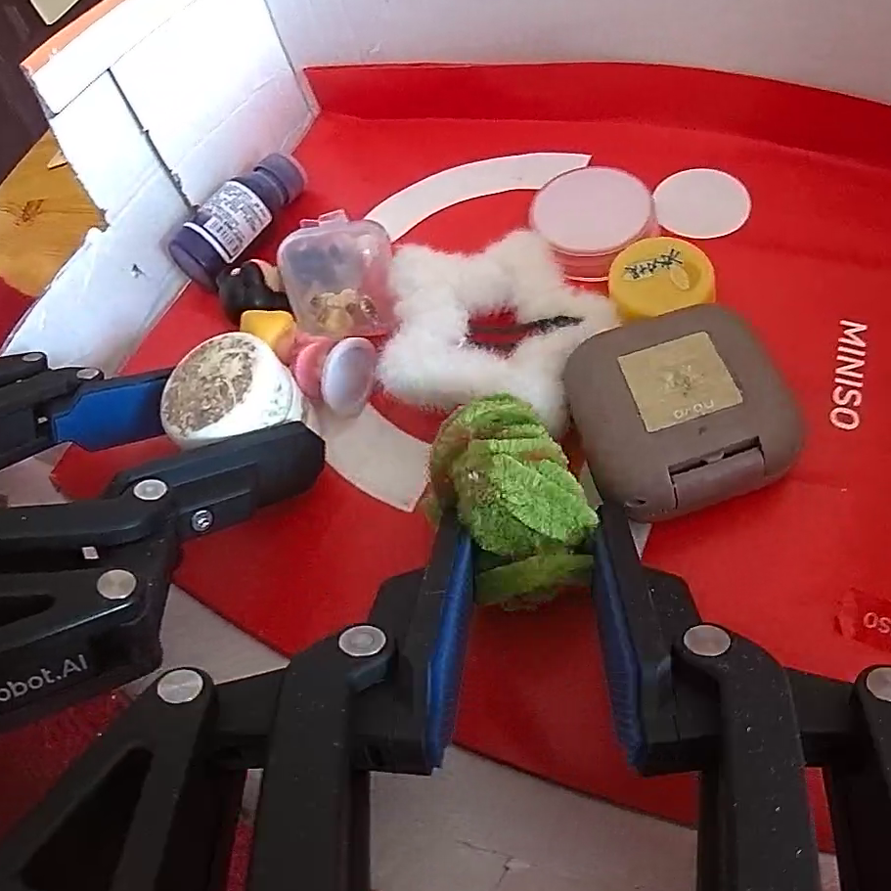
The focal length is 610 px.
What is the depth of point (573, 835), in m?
0.090
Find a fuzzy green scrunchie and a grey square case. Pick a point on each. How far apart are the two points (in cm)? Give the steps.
Fuzzy green scrunchie: at (512, 496), depth ≈ 10.9 cm
Grey square case: at (681, 413), depth ≈ 12.5 cm
Difference in the image plane ≈ 3.8 cm
Depth difference = 12.5 - 10.9 = 1.6 cm
Distance = sqrt(difference in the image plane^2 + depth difference^2) = sqrt(3.8^2 + 1.6^2) = 4.1 cm
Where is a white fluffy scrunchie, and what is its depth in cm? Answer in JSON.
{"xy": [480, 325], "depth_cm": 16.3}
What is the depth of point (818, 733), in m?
0.060
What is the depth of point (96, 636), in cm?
6.9
